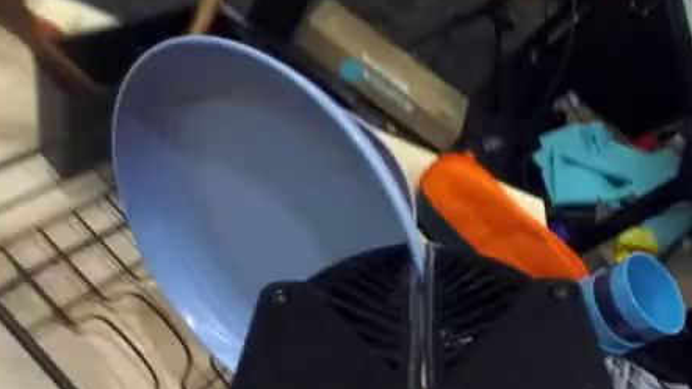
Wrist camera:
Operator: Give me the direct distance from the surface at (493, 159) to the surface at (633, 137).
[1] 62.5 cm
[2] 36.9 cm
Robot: 1
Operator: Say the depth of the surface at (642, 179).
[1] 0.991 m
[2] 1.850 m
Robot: 2
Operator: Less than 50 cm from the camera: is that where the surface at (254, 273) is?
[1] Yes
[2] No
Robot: 1
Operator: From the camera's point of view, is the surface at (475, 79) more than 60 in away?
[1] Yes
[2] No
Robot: 1
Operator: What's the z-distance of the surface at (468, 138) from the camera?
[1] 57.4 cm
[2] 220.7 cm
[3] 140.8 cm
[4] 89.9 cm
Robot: 2
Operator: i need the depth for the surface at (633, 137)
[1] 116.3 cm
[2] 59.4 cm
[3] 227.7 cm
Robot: 3
